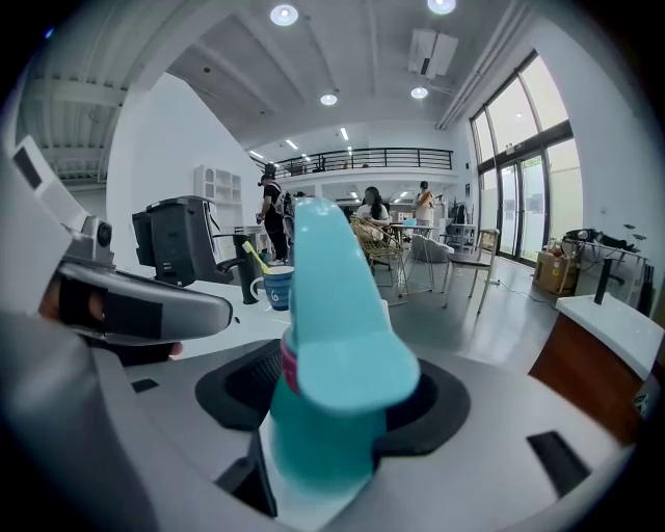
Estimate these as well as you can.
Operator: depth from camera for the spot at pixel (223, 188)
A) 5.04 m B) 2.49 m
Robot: B)
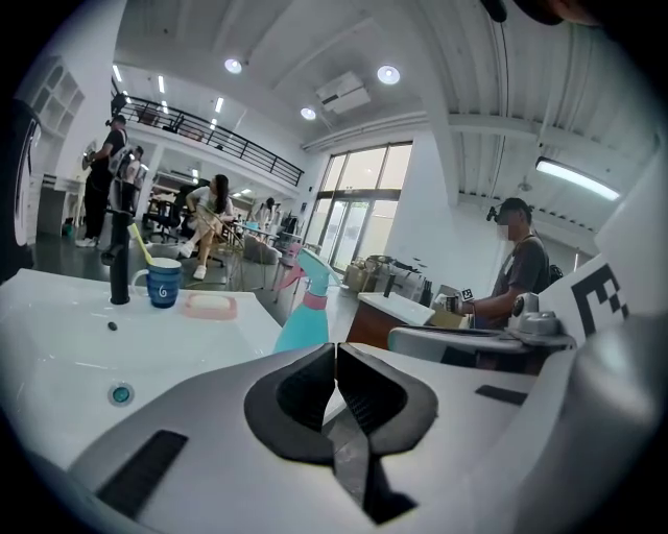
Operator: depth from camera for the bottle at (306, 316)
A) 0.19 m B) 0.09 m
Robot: A)
